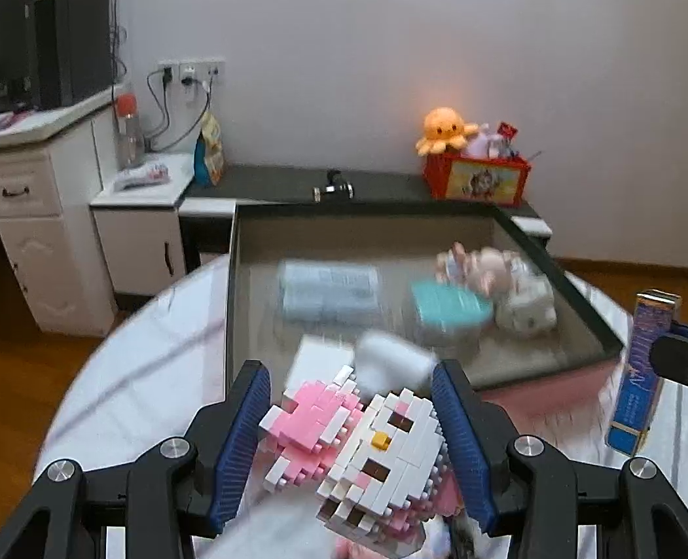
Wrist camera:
Query: In three-dimensional space, how far apart are pixel (77,252) and pixel (74,114) in cm? Answer in a sentence.
Result: The actual distance between pixel (77,252) and pixel (74,114) is close to 40.3 centimetres.
Query: Find the depth of pixel (77,252). Give it in cm. Answer in a sentence.
Result: The camera sees pixel (77,252) at a depth of 100.4 centimetres.
Query: From the camera, how far is pixel (576,67) in cm? Answer in a sentence.
Result: In this image, the depth of pixel (576,67) is roughly 119.3 centimetres.
Query: What's the depth of pixel (341,421) in this frame in cm? Answer in a sentence.
Result: Looking through the camera, pixel (341,421) is about 10.5 centimetres away.
Query: Depth check: is pixel (54,451) in front of pixel (74,114) from the camera's point of view? Reply YES or NO.
Result: YES
Query: Depth of pixel (562,206) from the viewer in cm? Answer in a sentence.
Result: From the lens, pixel (562,206) is about 154.8 centimetres away.
Query: Check whether the distance from the camera to pixel (490,388) exceeds 50 centimetres. Reply YES or NO.
Result: NO
Query: Please compute the straight-line distance between pixel (576,67) and pixel (562,206). Give it in cm. Answer in a sentence.
Result: The estimated distance from pixel (562,206) to pixel (576,67) is 60.6 centimetres.
